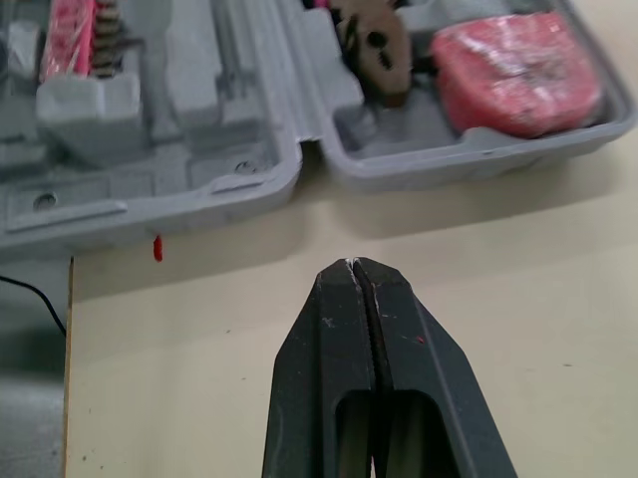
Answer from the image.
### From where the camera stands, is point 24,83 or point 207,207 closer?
point 207,207

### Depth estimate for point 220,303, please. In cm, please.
12.6

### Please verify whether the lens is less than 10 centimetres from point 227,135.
No

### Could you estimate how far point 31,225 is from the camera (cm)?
11.1

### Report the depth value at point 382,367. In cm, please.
5.9

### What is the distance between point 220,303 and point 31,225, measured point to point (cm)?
5.8

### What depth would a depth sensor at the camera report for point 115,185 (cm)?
13.3

